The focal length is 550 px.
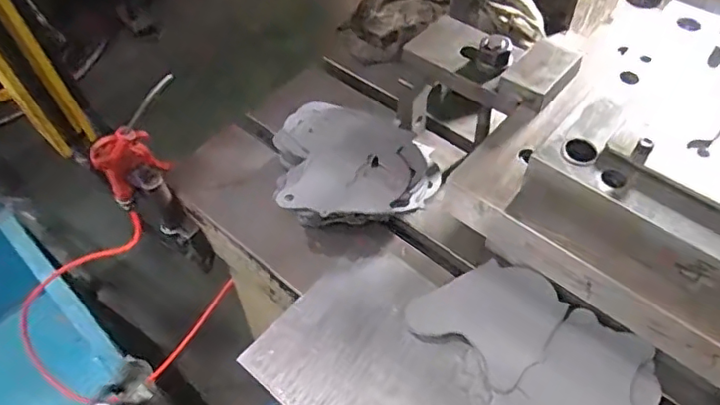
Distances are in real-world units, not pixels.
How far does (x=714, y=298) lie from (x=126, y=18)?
2551mm

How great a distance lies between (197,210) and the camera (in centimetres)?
70.3

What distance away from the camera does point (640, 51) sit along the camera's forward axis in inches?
21.09

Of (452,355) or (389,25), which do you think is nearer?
(452,355)

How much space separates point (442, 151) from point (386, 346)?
0.922 feet

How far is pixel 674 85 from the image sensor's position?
503 mm

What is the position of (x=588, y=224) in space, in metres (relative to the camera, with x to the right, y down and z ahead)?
(0.192, 0.018, 0.461)

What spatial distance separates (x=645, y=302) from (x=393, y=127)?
1.073ft

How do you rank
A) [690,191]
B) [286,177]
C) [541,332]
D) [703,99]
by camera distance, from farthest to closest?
[286,177] → [541,332] → [703,99] → [690,191]

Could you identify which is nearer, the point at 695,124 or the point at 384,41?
the point at 695,124

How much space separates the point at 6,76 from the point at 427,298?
0.51 meters

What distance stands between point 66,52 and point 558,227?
2.56m

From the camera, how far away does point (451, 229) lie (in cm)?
65.1

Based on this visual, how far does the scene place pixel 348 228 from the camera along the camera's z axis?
2.175ft

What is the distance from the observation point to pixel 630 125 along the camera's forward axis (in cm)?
47.6

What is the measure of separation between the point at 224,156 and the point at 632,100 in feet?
1.58

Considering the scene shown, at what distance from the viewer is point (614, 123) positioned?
47.9cm

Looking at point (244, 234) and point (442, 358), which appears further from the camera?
point (244, 234)

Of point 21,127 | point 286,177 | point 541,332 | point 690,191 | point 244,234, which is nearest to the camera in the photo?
point 690,191

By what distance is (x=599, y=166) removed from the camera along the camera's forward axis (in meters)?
0.45

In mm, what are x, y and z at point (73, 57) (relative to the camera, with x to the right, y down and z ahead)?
(-1273, -644, 2503)

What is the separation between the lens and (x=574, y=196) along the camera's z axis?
0.46 metres

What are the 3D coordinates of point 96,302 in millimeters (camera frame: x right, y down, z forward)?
(-781, 296, 1660)
